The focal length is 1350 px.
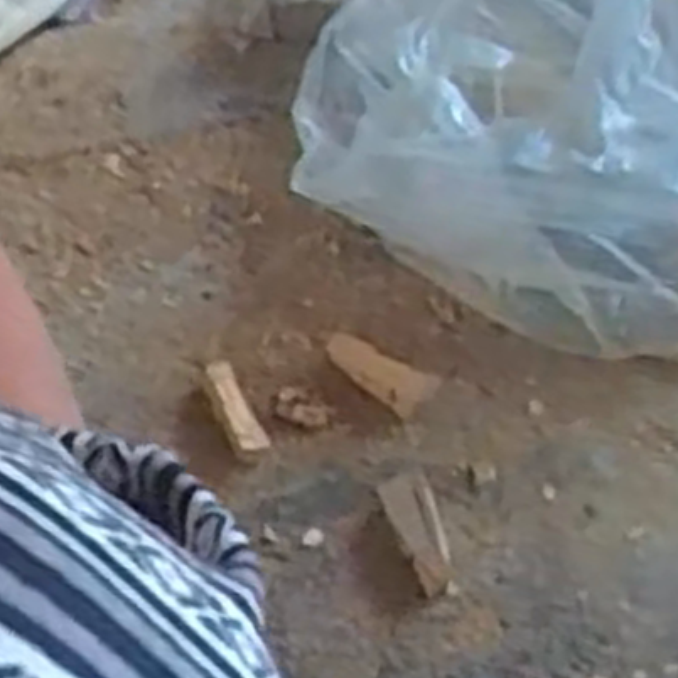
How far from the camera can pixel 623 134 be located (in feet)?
1.865

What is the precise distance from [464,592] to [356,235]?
0.175 m

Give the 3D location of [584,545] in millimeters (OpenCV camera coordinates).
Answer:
(96, 81, 527)

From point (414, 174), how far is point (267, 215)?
0.260 feet

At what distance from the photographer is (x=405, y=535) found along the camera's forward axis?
0.519 meters

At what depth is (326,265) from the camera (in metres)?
0.609

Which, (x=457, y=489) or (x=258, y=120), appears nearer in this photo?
(x=457, y=489)

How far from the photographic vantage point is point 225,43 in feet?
2.229

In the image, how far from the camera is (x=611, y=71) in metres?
0.578

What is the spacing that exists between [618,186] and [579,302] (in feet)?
0.165

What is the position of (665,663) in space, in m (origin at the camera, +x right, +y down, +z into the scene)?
(0.122, 0.121, 0.498)

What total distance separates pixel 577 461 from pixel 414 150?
146 mm

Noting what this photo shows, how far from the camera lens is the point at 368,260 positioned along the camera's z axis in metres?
0.603

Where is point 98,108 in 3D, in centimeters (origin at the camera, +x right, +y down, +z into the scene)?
(-11.5, -10.9, 65.6)

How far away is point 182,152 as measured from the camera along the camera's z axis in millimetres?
636

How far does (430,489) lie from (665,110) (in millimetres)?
190

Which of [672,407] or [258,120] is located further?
[258,120]

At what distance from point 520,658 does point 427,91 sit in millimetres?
250

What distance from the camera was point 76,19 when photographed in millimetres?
693

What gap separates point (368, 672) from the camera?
1.605ft
